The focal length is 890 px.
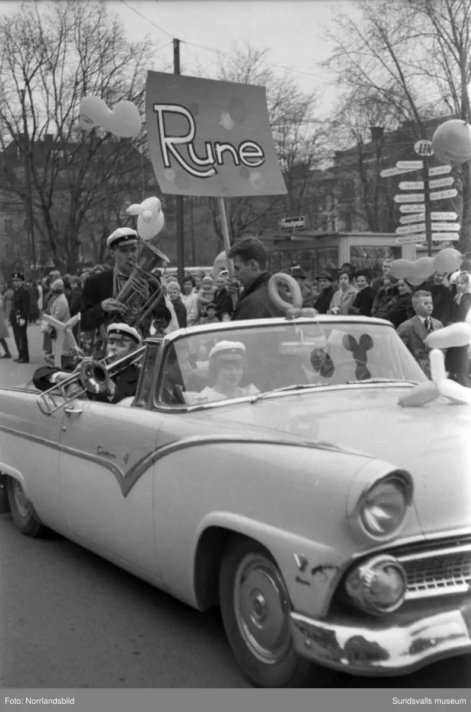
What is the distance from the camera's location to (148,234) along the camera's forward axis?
6.80 meters

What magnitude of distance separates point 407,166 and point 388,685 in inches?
324

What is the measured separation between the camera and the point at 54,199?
90.2 ft

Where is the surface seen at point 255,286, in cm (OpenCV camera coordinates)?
(12, -40, 513)

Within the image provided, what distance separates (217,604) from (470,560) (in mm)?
1113

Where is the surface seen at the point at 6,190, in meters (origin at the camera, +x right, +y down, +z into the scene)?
(-6.91, -4.98, 26.69)

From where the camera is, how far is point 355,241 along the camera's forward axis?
22.7 m

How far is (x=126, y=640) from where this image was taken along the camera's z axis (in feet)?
12.1

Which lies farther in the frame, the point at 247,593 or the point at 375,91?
the point at 375,91

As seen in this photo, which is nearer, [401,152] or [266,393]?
[266,393]

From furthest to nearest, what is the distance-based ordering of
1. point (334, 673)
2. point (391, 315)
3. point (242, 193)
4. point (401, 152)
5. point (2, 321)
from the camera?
point (401, 152)
point (2, 321)
point (391, 315)
point (242, 193)
point (334, 673)

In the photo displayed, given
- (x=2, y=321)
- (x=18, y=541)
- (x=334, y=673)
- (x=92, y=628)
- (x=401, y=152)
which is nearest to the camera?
(x=334, y=673)

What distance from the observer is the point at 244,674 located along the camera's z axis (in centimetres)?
318

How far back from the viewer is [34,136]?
23.5 meters

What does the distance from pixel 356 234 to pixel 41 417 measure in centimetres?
1860

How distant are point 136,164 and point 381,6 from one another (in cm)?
862

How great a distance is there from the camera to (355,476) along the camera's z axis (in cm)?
273

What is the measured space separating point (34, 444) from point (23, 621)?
121 centimetres

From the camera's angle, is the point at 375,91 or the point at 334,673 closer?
the point at 334,673

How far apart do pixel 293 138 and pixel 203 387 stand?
15490 mm

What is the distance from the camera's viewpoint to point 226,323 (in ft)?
13.8

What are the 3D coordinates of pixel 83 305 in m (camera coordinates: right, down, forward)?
(-1.05, -0.35, 6.12)

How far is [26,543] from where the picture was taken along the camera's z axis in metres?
5.29
